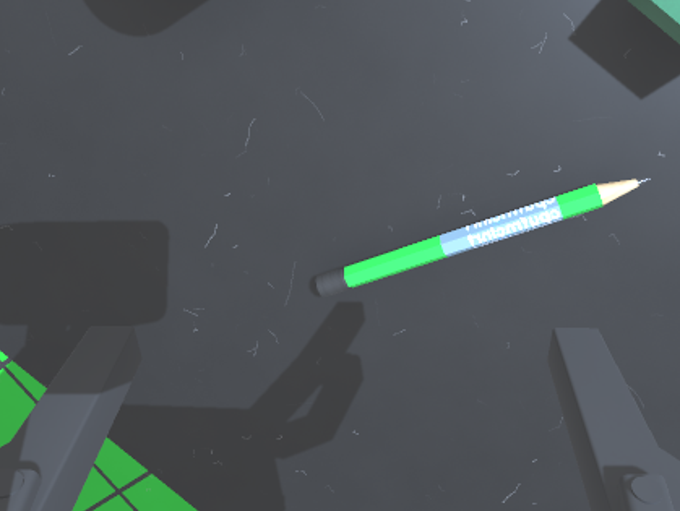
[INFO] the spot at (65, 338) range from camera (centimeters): 31.6
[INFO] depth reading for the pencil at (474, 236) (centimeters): 24.5
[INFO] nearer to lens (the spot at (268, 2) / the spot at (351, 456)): spot at (268, 2)
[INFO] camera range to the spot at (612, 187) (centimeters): 22.9
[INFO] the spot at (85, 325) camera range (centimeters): 31.1
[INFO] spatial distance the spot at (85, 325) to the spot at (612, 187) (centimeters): 23.8
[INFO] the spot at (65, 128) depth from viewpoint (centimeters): 27.7
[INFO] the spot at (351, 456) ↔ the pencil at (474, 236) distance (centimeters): 12.5
